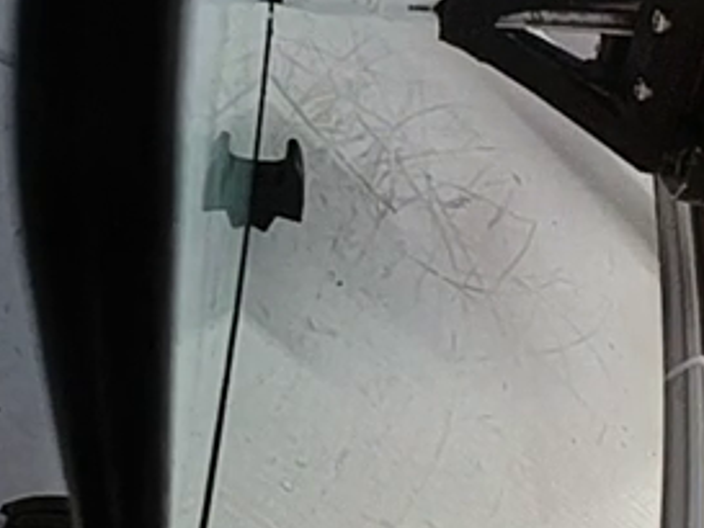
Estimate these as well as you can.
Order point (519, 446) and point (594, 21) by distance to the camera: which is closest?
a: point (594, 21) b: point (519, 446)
a
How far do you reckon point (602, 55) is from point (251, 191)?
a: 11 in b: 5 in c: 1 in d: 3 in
b
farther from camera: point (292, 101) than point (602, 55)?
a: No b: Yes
b
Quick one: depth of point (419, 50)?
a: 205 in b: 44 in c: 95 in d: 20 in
d
